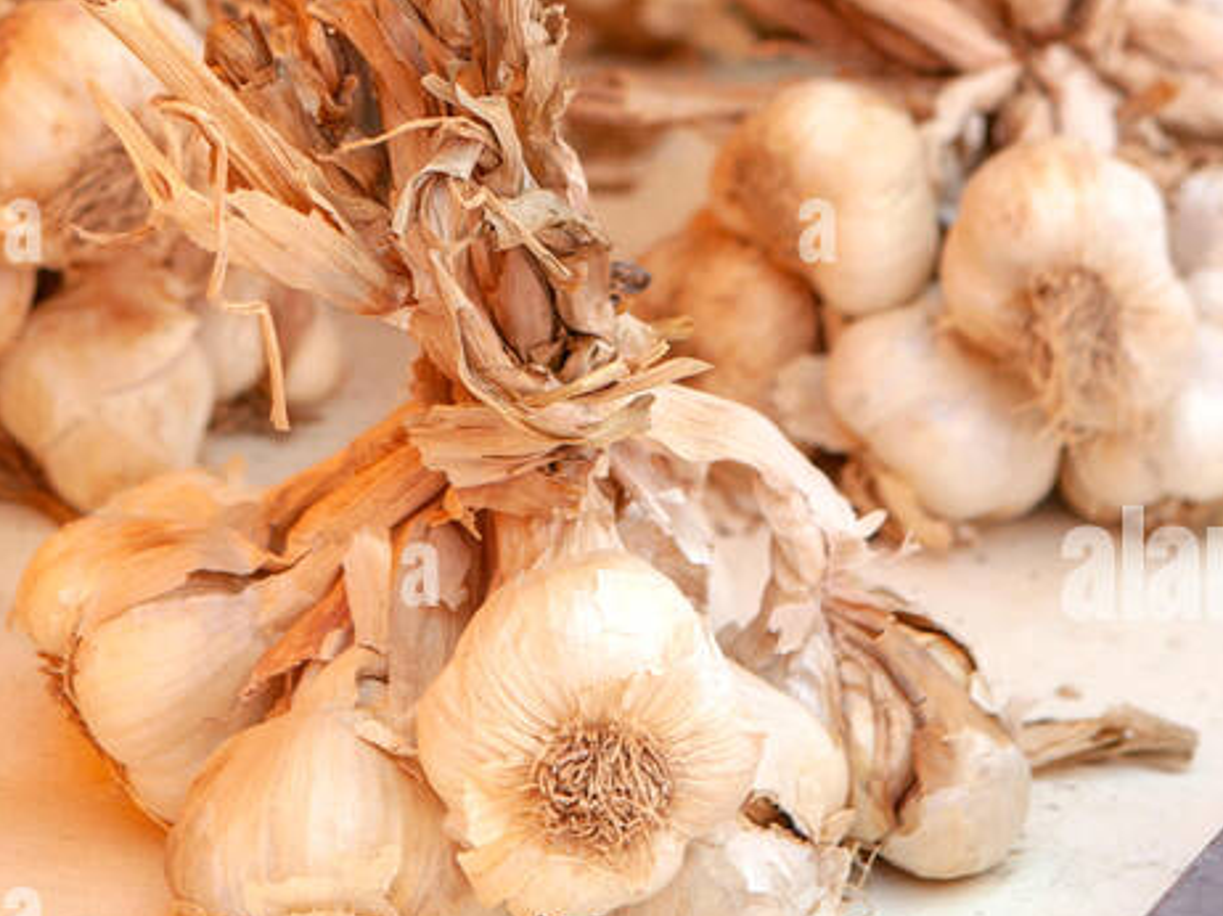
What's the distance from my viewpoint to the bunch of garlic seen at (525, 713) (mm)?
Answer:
approximately 1021 mm
